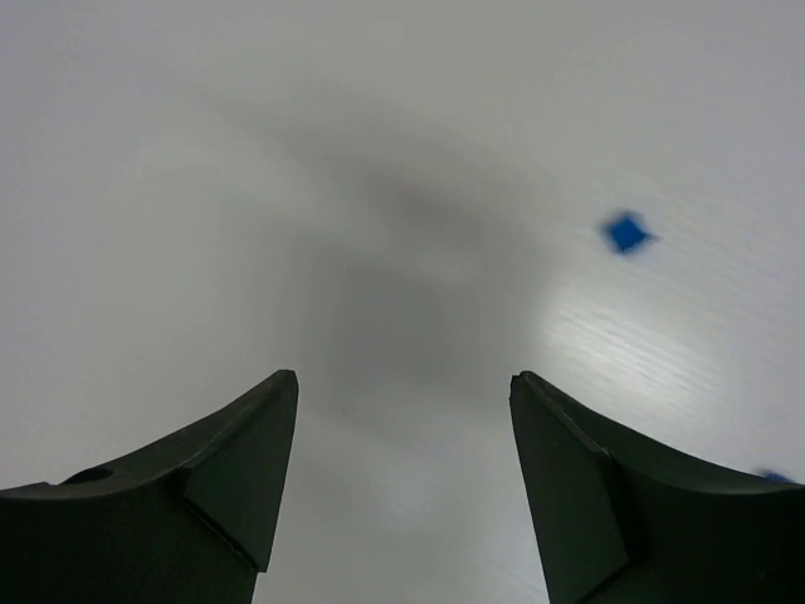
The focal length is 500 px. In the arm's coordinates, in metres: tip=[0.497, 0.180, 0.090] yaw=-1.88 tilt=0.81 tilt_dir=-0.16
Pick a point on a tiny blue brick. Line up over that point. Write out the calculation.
Tiny blue brick: pixel (624, 232)
Where the gripper would land: (437, 338)
Error right in the picture ≈ 0.089 m
Error up in the picture ≈ 0.051 m
Picture right, in the arm's axes = (cos(yaw), sin(yaw)) = (cos(-1.88), sin(-1.88)) = (-0.304, -0.953)
Picture up, in the arm's axes = (-sin(yaw), cos(yaw)) = (0.953, -0.304)
Move = error right × picture right + error up × picture up = 0.089 × (-0.304, -0.953) + 0.051 × (0.953, -0.304) = (0.022, -0.100) m
Goal = tip + move = (0.497, 0.180) + (0.022, -0.100) = (0.519, 0.080) m
Distance to move = √(0.022² + (-0.100)²) = 0.102 m
Lined up already (within 0.02 m)? 0.102 ≥ 0.02, so no
